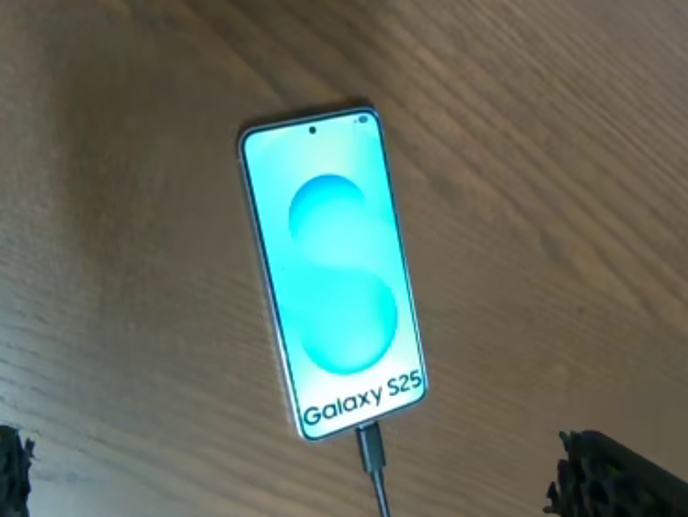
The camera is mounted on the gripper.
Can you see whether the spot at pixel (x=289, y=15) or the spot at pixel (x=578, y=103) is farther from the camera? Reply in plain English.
Of the spot at pixel (x=289, y=15) and the spot at pixel (x=578, y=103), the more distant from the viewpoint is the spot at pixel (x=578, y=103).
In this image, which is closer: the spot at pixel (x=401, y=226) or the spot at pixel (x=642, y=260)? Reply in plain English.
Comparing how far the spot at pixel (x=401, y=226) and the spot at pixel (x=642, y=260) are from the camera, the nearer is the spot at pixel (x=401, y=226).
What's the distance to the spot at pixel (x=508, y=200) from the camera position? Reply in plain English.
The camera is separated from the spot at pixel (x=508, y=200) by 0.33 metres.
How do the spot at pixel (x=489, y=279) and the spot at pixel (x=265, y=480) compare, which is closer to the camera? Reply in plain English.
Between the spot at pixel (x=489, y=279) and the spot at pixel (x=265, y=480), the one closer to the camera is the spot at pixel (x=265, y=480).
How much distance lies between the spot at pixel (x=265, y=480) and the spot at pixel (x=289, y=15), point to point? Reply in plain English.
The vector from the spot at pixel (x=265, y=480) to the spot at pixel (x=289, y=15) has a length of 0.21 metres.
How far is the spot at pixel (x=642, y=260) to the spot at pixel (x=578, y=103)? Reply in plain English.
The spot at pixel (x=578, y=103) lies at a distance from the spot at pixel (x=642, y=260) of about 0.11 metres.
